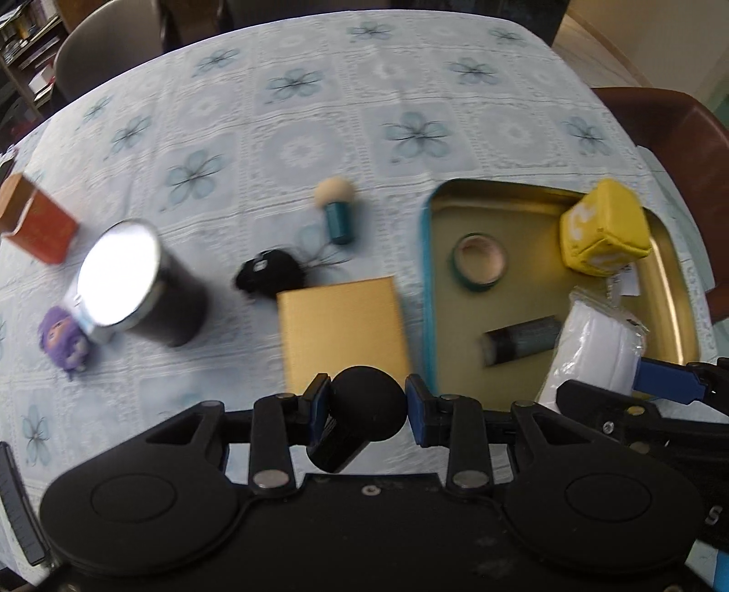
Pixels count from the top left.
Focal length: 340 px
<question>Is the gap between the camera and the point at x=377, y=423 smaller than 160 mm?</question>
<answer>Yes.</answer>
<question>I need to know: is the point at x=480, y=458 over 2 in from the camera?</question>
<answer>Yes.</answer>
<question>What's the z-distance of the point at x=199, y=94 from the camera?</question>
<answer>Roughly 37.2 cm.</answer>
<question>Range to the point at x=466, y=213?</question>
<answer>Depth: 30.3 cm.</answer>
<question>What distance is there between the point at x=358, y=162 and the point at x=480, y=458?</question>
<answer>31.6 cm or so.</answer>
